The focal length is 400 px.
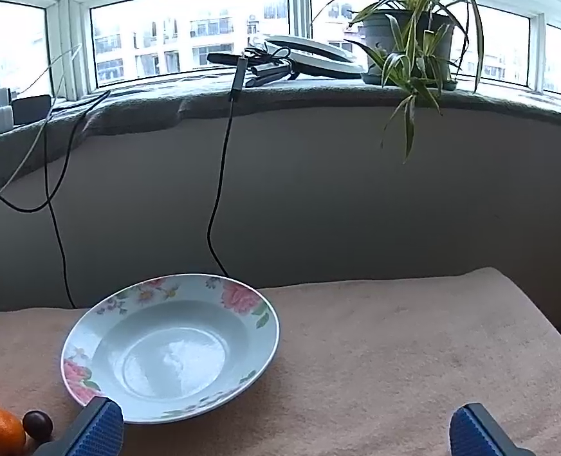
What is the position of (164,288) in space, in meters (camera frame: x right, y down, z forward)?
(-0.111, 0.056, 0.365)

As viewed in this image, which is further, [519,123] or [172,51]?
[172,51]

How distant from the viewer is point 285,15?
3.753ft

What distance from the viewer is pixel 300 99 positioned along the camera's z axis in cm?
47.3

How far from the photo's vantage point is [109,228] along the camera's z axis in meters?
0.50

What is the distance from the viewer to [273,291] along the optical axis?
1.305 feet

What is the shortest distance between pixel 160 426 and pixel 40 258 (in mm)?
388

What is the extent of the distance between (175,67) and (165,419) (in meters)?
1.20

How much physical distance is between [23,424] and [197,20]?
1216mm

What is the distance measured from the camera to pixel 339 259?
1.838ft

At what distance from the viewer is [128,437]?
0.24 m

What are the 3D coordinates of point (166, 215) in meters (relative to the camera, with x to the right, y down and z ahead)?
(-0.148, -0.019, 0.506)

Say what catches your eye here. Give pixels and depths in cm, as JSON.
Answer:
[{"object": "grey-padded windowsill", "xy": [281, 95], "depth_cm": 46.8}, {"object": "potted spider plant", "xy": [410, 36], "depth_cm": 36.9}]

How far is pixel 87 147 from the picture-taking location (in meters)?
0.46

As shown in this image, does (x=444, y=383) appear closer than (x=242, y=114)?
Yes

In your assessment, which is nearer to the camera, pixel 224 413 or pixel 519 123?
pixel 224 413

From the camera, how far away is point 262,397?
271 millimetres

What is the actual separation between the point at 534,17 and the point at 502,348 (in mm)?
1445
